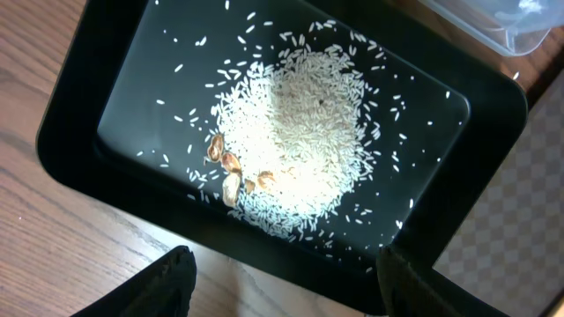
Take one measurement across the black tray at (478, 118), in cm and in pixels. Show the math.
Real span ≈ 26.7 cm
Opposite edges: (77, 30), (473, 202)
Span in the image = sqrt((473 - 77)^2 + (202 - 30)^2) = 432 px
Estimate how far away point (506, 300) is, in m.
0.26
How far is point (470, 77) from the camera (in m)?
0.19
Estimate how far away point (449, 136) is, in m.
0.23
